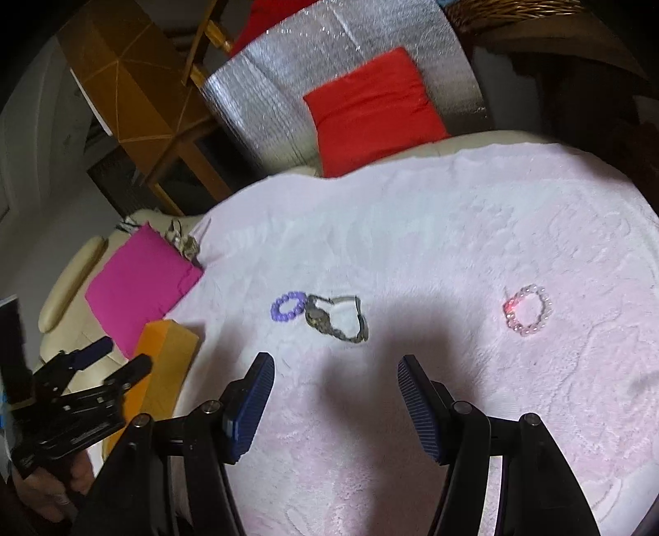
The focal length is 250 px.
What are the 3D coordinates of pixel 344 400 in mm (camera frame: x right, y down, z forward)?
(9, 93, 202)

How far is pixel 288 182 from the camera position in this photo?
643 millimetres

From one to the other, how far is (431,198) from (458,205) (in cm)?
5.1

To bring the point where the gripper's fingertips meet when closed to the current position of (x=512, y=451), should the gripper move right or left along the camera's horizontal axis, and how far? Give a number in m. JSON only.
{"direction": "right", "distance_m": 0.056}

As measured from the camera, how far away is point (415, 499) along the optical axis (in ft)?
0.399

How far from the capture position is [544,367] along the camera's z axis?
132 millimetres

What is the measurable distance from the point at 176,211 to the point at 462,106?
1.356 metres

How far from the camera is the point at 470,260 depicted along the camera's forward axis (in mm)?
228

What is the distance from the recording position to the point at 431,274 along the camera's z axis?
0.800 ft

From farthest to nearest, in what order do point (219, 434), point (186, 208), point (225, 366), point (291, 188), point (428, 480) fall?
1. point (186, 208)
2. point (291, 188)
3. point (225, 366)
4. point (428, 480)
5. point (219, 434)

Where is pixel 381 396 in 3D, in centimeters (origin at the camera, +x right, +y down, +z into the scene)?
(3.8, 8.5, 18.9)

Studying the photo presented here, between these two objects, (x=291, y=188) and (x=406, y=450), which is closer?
(x=406, y=450)

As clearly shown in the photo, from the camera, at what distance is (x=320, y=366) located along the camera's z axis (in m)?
0.238

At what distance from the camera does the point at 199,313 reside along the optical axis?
1.587 ft

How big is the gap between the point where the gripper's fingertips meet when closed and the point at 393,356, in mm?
95

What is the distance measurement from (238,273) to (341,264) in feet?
0.910

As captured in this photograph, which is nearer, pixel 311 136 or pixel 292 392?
pixel 292 392

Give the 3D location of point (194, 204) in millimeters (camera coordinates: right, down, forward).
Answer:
(-678, -419, 1049)

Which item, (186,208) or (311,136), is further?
(186,208)

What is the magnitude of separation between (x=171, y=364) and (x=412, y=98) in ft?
2.824

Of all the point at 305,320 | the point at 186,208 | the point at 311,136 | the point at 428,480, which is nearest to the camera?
the point at 428,480

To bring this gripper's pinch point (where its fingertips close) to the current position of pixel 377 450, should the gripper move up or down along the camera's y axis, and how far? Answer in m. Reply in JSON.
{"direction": "down", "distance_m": 0.082}

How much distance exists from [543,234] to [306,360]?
286 millimetres

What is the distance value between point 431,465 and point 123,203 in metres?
5.142

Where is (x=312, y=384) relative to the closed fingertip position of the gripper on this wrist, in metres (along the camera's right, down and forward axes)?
(-0.021, 0.052, 0.100)

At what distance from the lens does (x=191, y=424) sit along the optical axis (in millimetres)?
64

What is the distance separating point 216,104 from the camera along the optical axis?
0.799 m
